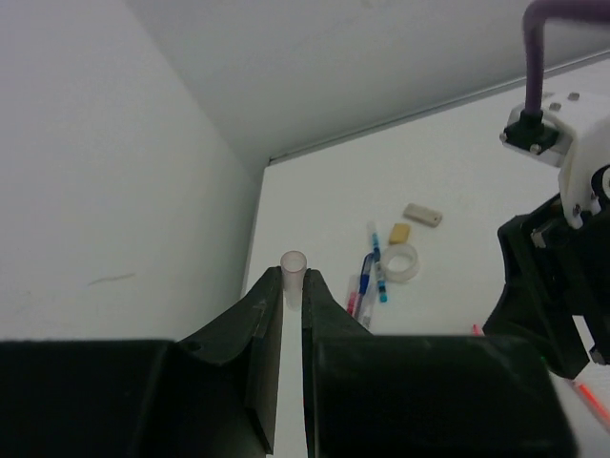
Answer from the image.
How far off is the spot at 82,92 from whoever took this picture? From the viewpoint of this photo, the spot at 82,92 is 50.3cm away.
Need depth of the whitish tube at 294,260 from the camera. Relative to the camera, the whitish tube at 294,260 sits at a depth of 13.9cm.
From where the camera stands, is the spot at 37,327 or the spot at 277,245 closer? Comparing the spot at 37,327 with the spot at 277,245, the nearer to the camera is the spot at 37,327.
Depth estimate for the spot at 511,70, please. The camera is separated from the spot at 511,70 by 67.4cm.
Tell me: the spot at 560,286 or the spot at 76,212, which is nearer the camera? Measured from the camera, the closer of the spot at 560,286 and the spot at 76,212 is the spot at 560,286.
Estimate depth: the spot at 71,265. From the lens, the spot at 71,265 is about 43.4cm away.
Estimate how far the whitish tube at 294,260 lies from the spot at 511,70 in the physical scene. Measured point to point, the spot at 511,70 and the whitish tube at 294,260 are 72.4cm apart.
